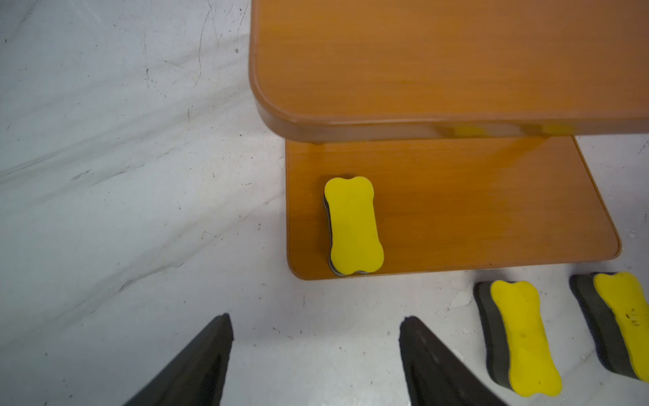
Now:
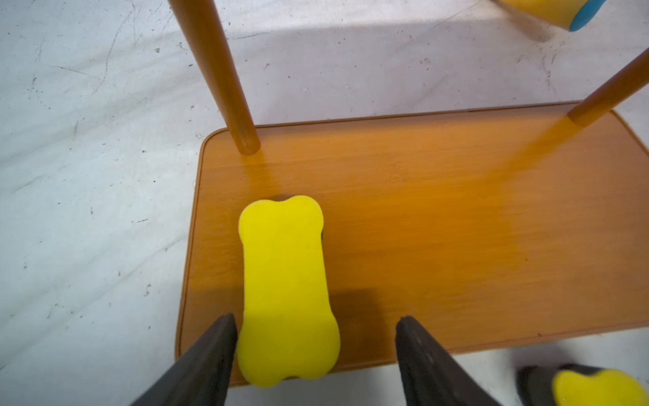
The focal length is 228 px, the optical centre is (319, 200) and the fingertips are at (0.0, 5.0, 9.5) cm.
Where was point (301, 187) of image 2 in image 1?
[354, 169]
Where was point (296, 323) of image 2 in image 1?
[361, 245]
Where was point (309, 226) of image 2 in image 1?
[366, 195]
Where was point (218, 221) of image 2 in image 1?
[303, 189]
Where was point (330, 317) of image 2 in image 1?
[379, 244]
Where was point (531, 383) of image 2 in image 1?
[480, 289]
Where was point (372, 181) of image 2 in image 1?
[400, 168]
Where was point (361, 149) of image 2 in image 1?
[393, 145]
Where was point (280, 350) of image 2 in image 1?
[353, 258]
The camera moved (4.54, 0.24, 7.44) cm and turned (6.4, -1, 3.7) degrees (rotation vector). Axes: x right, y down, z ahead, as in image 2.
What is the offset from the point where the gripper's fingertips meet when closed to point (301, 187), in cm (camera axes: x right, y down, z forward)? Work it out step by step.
Same point in image 1: (354, 169)
Lens distortion: small
Without the rotation = (354, 169) rotated by (-6.4, 1, -3.7) degrees = (356, 192)
Parallax in x = 356 − 301 = 55 px
Pixels from centre = 356 − 319 = 37 px
Depth = (focal length × move right − pixels from centre × move ahead) / parallax = (228 × 4.54 − 37 × 7.44) / 55 = (1035.12 − 275.28) / 55 = 759.84 / 55 = 13.8 cm
Right of the camera = (x − centre x) × depth / focal length = (301 − 319) × 13.8 / 228 = -1.1 cm
Down from the camera = (y − centre y) × depth / focal length = (187 − 200) × 13.8 / 228 = -0.8 cm
Offset = (right, down, depth) − fingertips = (-1.1, -0.8, 13.8) − (0.0, 5.0, 9.5) = (-1.1, -5.8, 4.3) cm
Between the fingers? no
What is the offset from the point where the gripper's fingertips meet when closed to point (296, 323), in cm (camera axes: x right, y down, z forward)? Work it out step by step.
Same point in image 1: (361, 245)
Lens distortion: small
Without the rotation = (361, 245) rotated by (-6.4, 1, -3.7) degrees = (370, 269)
Parallax in x = 370 − 296 = 74 px
Pixels from centre = 370 − 319 = 51 px
Depth = (focal length × move right − pixels from centre × move ahead) / parallax = (228 × 4.54 − 51 × 7.44) / 74 = (1035.12 − 379.44) / 74 = 655.68 / 74 = 8.9 cm
Right of the camera ≈ -0.9 cm
Down from the camera ≈ 4.5 cm
Offset = (right, down, depth) − fingertips = (-0.9, 4.5, 8.9) − (0.0, 5.0, 9.5) = (-0.9, -0.5, -0.6) cm
Between the fingers? yes
